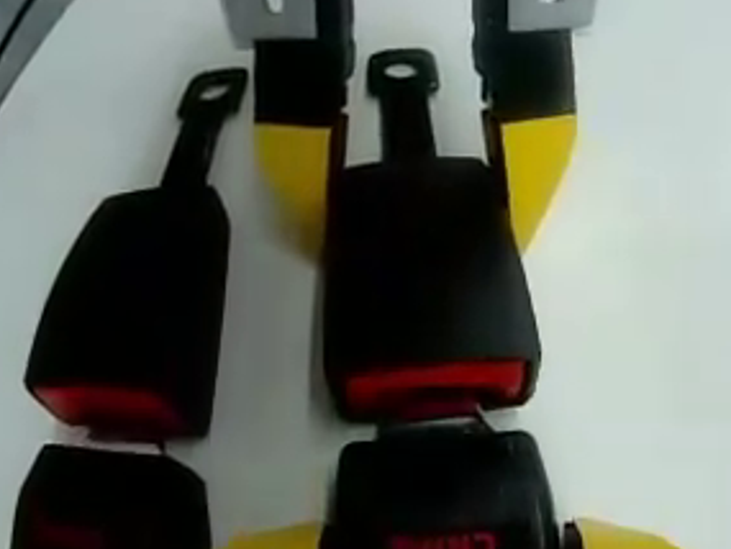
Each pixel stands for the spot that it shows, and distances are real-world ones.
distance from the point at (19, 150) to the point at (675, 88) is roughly 30.8cm
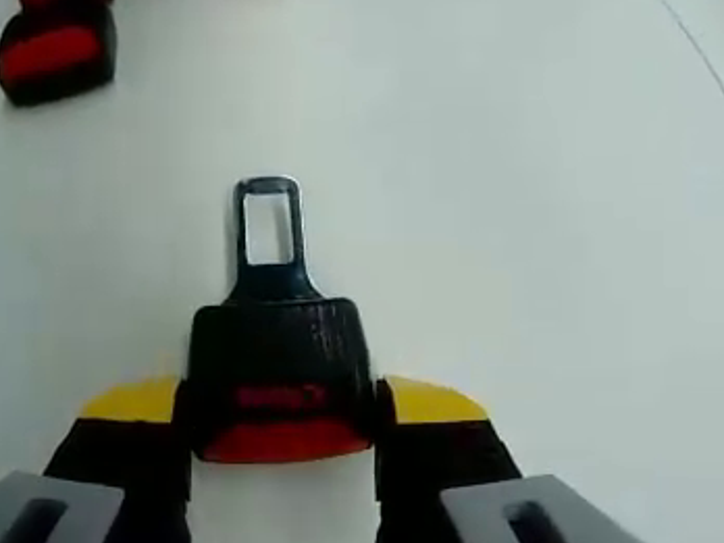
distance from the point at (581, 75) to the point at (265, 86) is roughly 18.5cm
